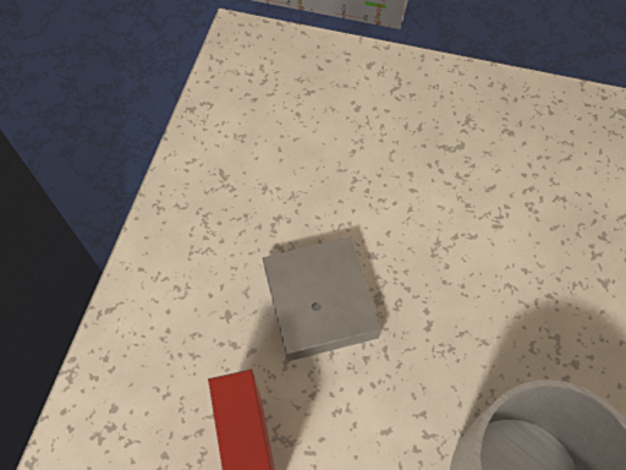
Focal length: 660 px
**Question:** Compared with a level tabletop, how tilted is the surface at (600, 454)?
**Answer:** 88 deg.

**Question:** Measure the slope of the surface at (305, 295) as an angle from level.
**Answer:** 0 deg.

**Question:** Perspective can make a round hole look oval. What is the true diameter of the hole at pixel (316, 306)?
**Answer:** 0.5 cm.

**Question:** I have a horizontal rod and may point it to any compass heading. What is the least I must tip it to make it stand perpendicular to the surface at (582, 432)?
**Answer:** 2 deg.

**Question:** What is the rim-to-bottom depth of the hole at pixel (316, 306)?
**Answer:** 0.4 cm.

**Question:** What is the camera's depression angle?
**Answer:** 63 deg.

